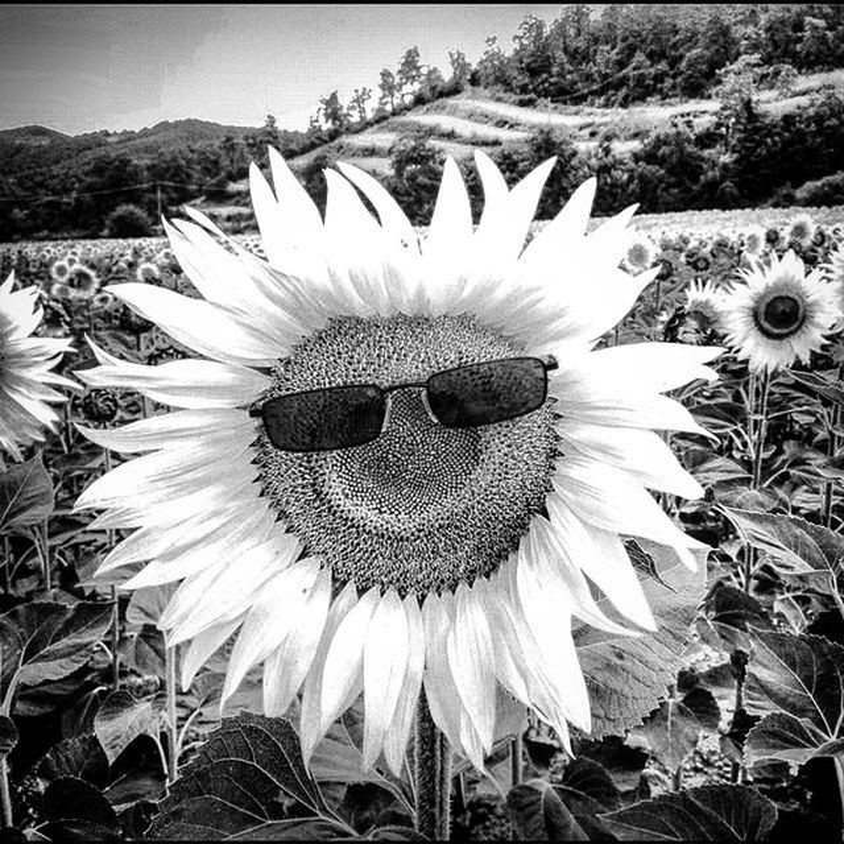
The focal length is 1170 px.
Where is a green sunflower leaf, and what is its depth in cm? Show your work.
Location: (247, 789)
Endpoints: (168, 794), (318, 786)
Size in pixels = √((318 - 168)² + (794 - 786)²) = 150 px
Real size ≈ 7.6 cm
Depth = focal length × real size / size in pixels = 1170 × 7.6 / 150 = 59.3 cm
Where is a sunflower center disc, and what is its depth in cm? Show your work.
Location: (413, 460)
Endpoints: (331, 323), (474, 579)
Size in pixels = √((474 - 331)² + (579 - 323)²) = 293 px
Real size ≈ 13.9 cm
Depth = focal length × real size / size in pixels = 1170 × 13.9 / 293 = 55.5 cm
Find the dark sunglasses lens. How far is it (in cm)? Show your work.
Location: (325, 418)
Endpoints: (264, 425), (384, 410)
Size in pixels = √((384 - 264)² + (425 - 410)²) = 121 px
Real size ≈ 5.6 cm
Depth = focal length × real size / size in pixels = 1170 × 5.6 / 121 = 54.1 cm
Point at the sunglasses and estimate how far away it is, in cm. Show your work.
Location: (439, 401)
Endpoints: (265, 427), (547, 383)
Size in pixels = √((547 - 265)² + (427 - 383)²) = 285 px
Real size ≈ 13.0 cm
Depth = focal length × real size / size in pixels = 1170 × 13.0 / 285 = 53.4 cm
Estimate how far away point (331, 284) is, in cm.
52.5
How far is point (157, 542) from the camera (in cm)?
55.1
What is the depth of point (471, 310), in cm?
53.4
